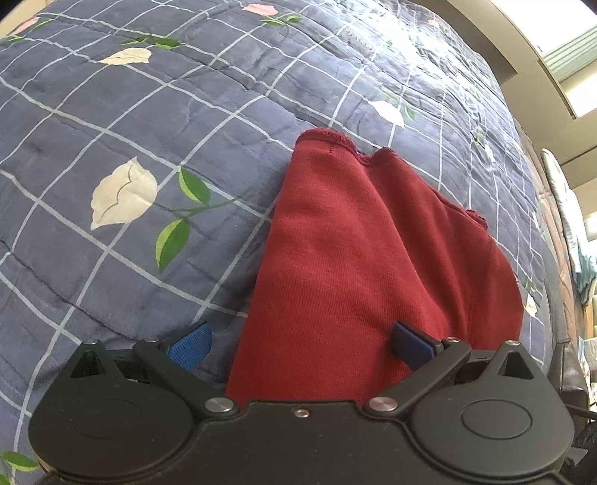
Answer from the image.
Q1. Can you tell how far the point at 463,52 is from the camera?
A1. About 59.8cm.

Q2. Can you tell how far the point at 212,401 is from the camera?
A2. About 6.0cm.

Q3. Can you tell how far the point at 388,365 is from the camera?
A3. About 13.5cm.

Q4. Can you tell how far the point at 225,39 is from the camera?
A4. About 21.9cm.

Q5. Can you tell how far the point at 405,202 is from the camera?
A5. About 19.2cm.

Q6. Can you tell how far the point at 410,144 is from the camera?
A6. About 28.1cm.

